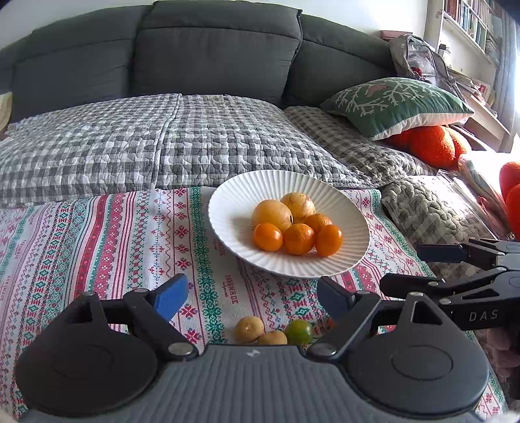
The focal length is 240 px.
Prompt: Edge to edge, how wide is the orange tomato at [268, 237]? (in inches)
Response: approximately 1.4 in

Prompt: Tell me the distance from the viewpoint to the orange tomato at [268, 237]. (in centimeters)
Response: approximately 26.6 cm

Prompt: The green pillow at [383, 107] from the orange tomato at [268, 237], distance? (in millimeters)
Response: approximately 457 mm

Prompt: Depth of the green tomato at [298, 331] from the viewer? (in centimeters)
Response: approximately 20.3 cm

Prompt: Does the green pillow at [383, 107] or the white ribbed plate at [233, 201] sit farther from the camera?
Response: the green pillow

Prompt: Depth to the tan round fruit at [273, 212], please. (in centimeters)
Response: approximately 28.4 cm

